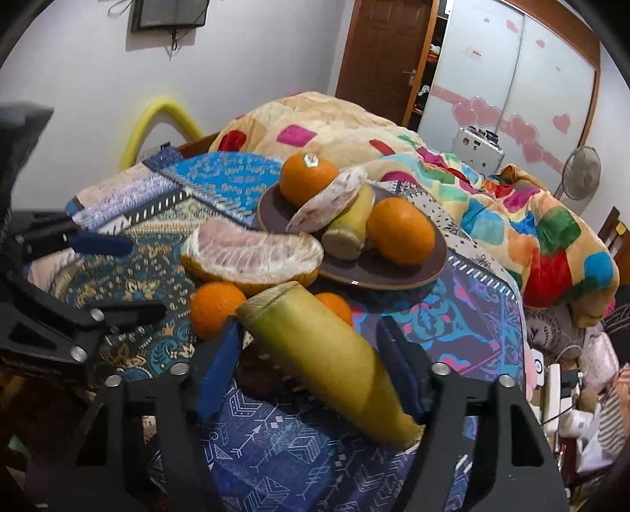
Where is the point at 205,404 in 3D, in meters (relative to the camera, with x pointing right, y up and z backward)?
(-0.032, -0.045, -0.063)

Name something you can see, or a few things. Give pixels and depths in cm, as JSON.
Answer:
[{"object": "long yellow-green stalk", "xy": [327, 358], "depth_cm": 9.7}, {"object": "brown plate", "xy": [394, 272], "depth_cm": 19.7}]

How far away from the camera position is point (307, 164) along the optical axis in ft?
0.702

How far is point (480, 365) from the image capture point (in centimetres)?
14.8

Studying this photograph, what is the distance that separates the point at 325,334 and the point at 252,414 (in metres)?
0.062

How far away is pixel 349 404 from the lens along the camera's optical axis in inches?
3.68

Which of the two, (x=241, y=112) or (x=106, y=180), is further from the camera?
(x=241, y=112)

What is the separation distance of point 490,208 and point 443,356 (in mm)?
529

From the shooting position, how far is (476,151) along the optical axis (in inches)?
47.10

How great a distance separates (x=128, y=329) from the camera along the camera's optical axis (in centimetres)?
10.0

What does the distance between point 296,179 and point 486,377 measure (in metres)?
0.241

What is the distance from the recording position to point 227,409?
0.107 m

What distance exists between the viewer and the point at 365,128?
0.718 metres

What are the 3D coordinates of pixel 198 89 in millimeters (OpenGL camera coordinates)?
(-624, 978, -1032)

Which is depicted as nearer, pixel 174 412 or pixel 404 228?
pixel 174 412

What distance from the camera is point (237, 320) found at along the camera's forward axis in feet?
0.350

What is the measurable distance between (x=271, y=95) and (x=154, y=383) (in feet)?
6.796

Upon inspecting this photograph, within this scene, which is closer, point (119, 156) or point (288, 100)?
point (288, 100)
